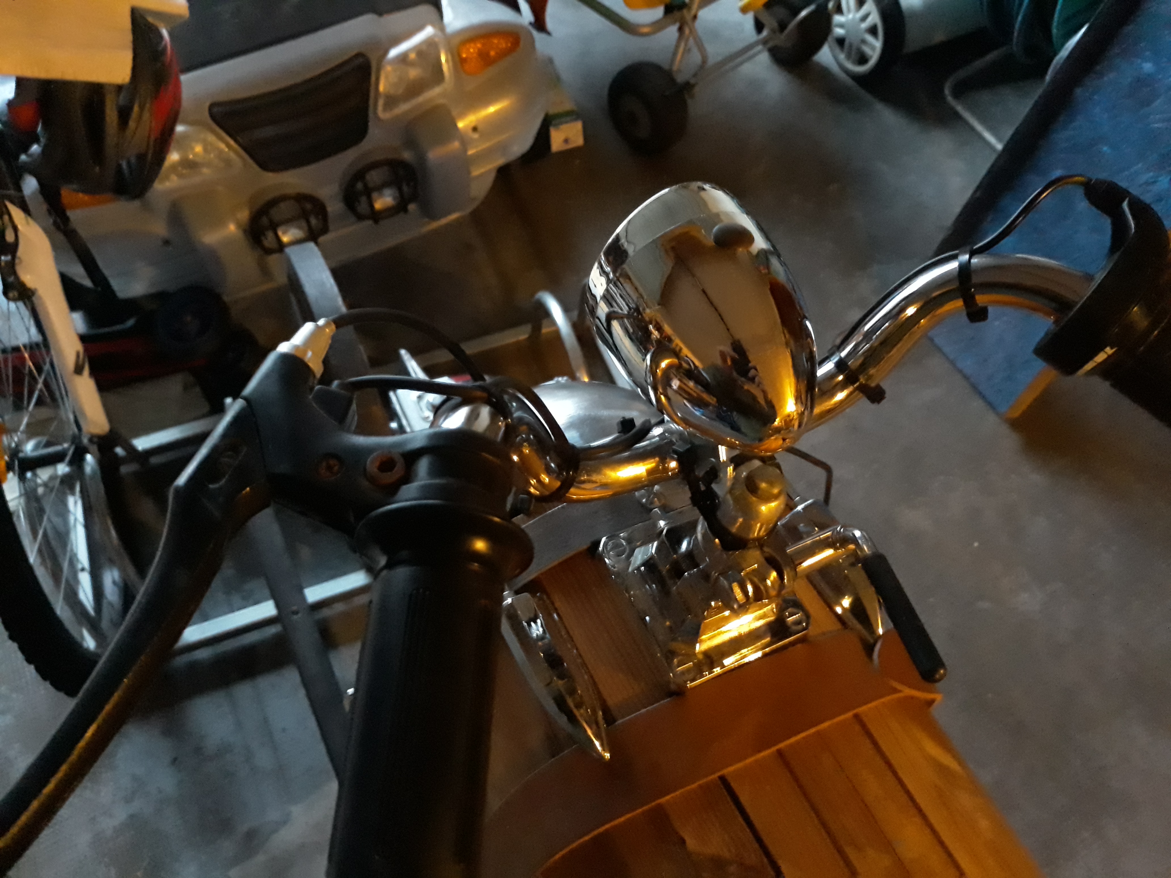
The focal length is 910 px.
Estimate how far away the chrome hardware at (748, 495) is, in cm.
47.5
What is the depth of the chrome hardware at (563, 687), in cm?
58.5
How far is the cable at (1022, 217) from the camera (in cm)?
38.3
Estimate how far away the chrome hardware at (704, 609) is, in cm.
60.2
